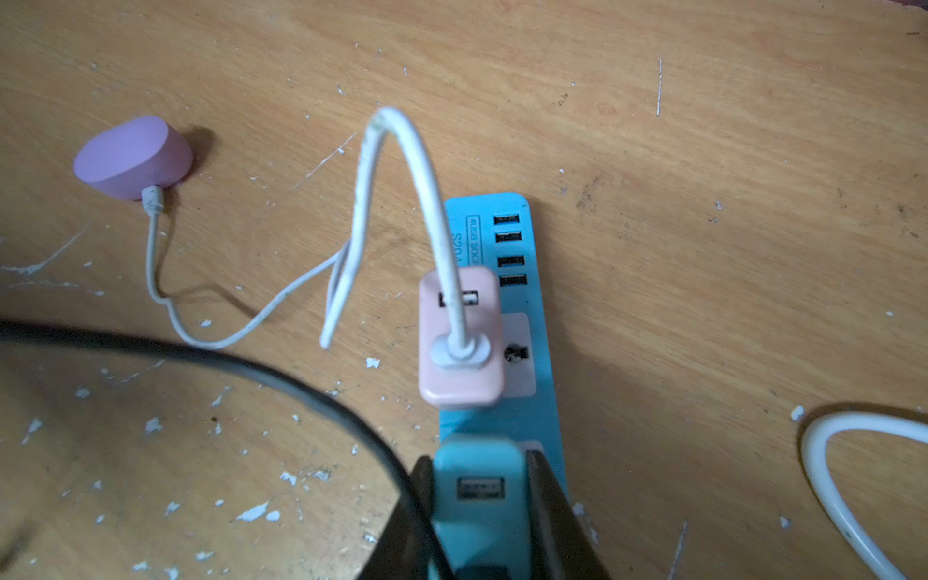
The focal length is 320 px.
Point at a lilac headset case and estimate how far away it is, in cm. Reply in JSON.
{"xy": [137, 155], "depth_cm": 20.5}
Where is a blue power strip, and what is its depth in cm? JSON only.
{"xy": [491, 220], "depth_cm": 16.1}
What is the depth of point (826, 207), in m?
0.189
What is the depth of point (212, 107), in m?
0.253
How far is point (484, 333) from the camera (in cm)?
9.6
